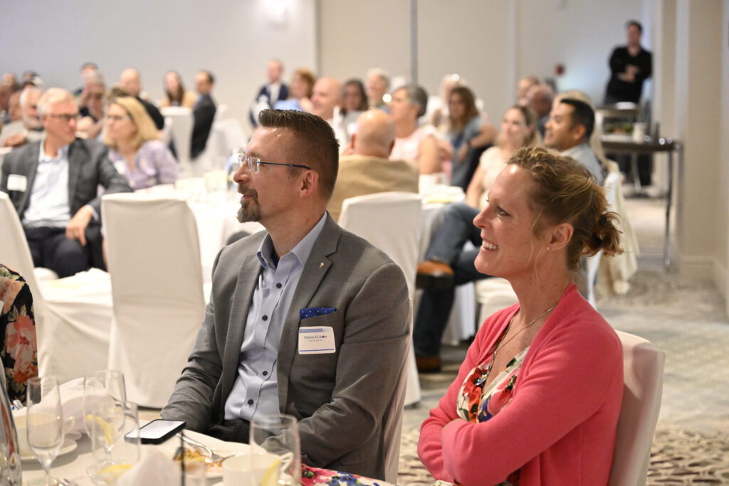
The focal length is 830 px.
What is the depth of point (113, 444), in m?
1.287
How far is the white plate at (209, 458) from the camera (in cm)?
153.9
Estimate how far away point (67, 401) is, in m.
1.499
